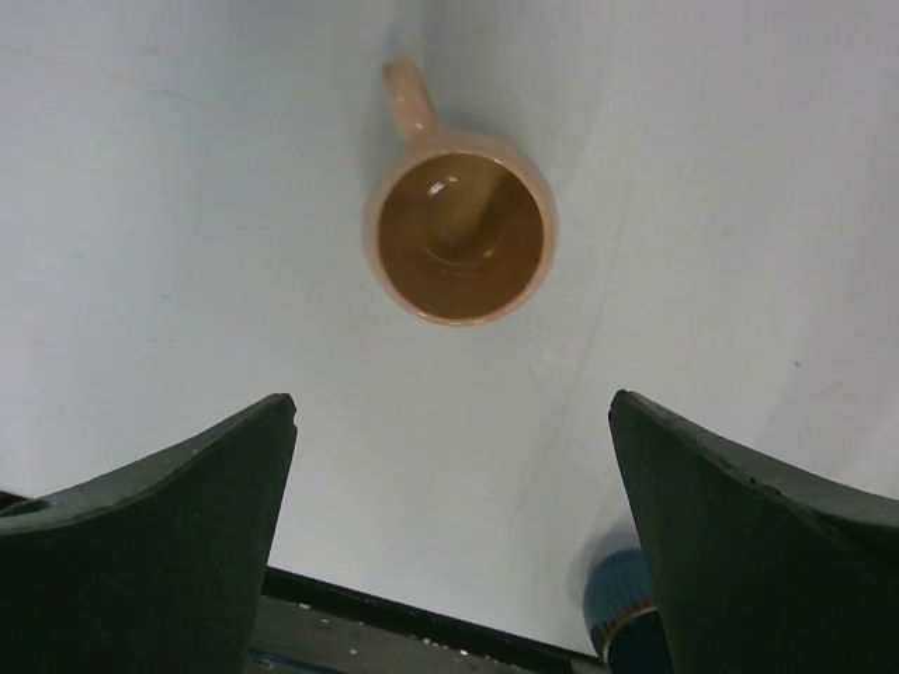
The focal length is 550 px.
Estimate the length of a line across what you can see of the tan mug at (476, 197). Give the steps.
Physical size ≈ 8.2 cm
Edge pixels: (380, 185), (554, 207)
Apparent size = √((554 − 380)² + (207 − 185)²) = 175 px
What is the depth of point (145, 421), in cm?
38.3
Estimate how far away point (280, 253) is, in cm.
34.6
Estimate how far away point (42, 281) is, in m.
0.351
